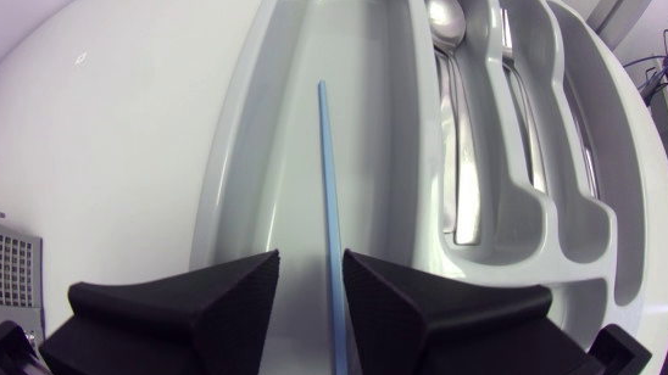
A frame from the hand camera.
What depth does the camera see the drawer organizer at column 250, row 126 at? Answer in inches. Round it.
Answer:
That's 5 in.
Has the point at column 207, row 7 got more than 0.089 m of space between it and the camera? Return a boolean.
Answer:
true
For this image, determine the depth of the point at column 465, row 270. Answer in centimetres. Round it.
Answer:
I'd say 9 cm.
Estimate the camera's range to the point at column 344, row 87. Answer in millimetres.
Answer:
Close to 171 mm.
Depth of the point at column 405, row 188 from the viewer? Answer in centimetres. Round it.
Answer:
Roughly 12 cm from the viewpoint.
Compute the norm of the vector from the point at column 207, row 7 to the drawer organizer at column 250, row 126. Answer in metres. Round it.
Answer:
Roughly 0.19 m in a straight line.
